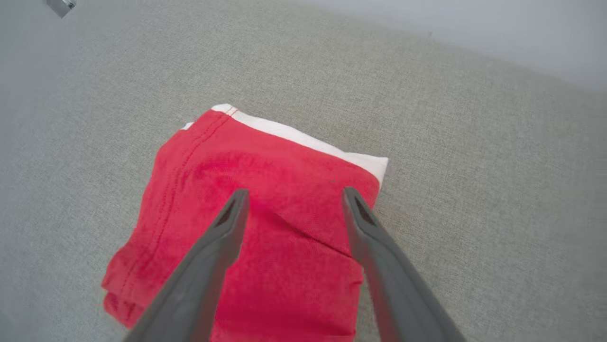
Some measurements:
How far away from the viewer does the spot at pixel (308, 50) sit?
~261 mm

What's the spatial distance between the spot at pixel (51, 198) and the spot at pixel (350, 77)?
~341 mm

distance camera the spot at pixel (105, 213)
~218 mm

How far does the camera sit from the spot at pixel (51, 198)?
~234 mm

the camera and the spot at pixel (335, 96) more than 400 mm apart? (yes/no)
no

How far does the spot at pixel (47, 245) lie from the point of view of this shot?
~223 mm

